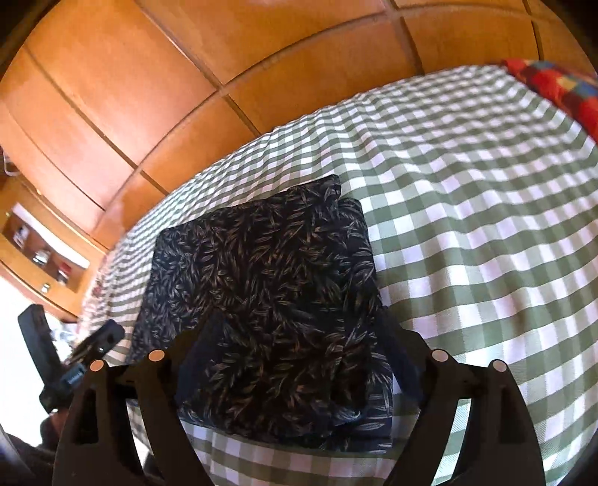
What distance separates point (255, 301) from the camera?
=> 149 mm
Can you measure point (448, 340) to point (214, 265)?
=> 185 mm
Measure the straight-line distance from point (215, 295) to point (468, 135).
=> 301 mm
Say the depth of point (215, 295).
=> 176 mm
